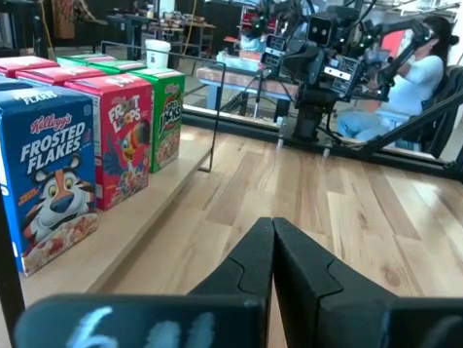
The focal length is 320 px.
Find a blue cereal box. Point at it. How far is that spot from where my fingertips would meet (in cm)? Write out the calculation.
Where the fingertips would meet: at (275, 233), depth ≈ 11.0 cm
Blue cereal box: at (35, 121), depth ≈ 19.9 cm
Forward = object depth - fingertip depth = 19.9 - 11.0 = 8.9 cm
Right of the fingertips ≈ -14.4 cm
Down from the fingertips ≈ -5.5 cm
Straight-line distance = √(forward² + right² + down²) = √(8.9² + (-14.4)² + (-5.5)²) = 17.8 cm
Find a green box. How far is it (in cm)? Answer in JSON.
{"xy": [167, 79], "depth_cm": 37.9}
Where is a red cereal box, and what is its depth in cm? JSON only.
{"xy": [53, 76], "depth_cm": 27.9}
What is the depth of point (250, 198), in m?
0.487
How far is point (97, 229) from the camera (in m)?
0.288
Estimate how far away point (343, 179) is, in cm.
61.2
